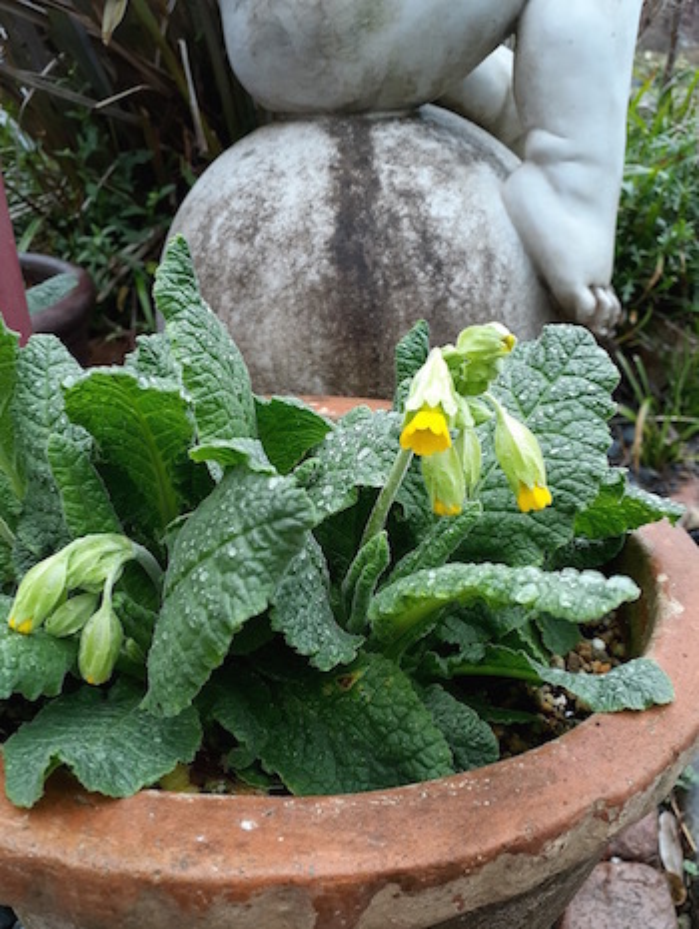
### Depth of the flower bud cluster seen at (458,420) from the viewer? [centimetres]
Roughly 53.4 cm

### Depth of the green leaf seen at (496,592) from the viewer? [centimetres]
Roughly 53.7 cm

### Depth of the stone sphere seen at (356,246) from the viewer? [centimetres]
Roughly 91.1 cm

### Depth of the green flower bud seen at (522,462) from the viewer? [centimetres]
Roughly 54.5 cm

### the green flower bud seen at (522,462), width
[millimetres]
Roughly 14 mm

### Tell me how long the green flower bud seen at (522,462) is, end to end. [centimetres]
Roughly 3.8 cm

